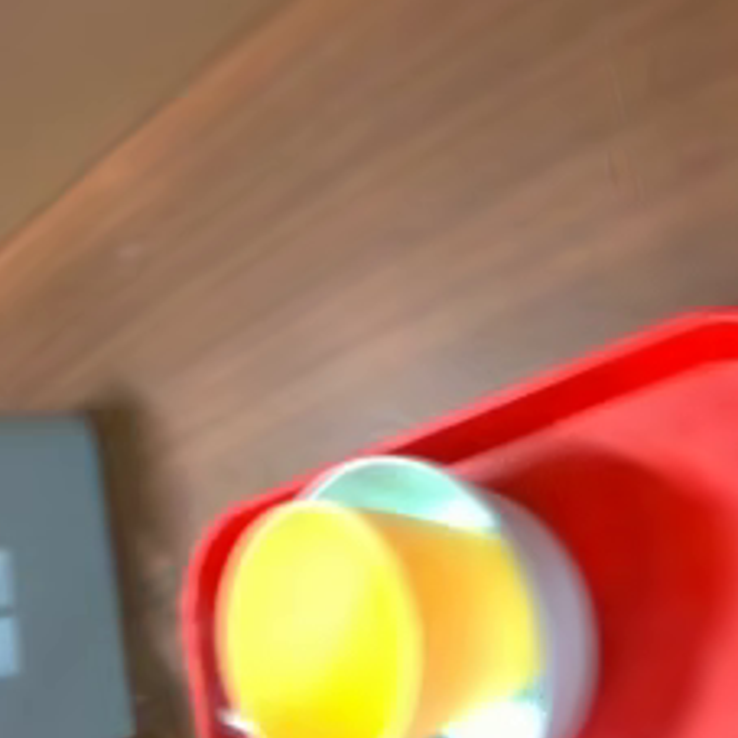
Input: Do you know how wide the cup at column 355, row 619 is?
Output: ~9.1 centimeters
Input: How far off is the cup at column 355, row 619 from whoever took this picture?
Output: ~32.1 centimeters
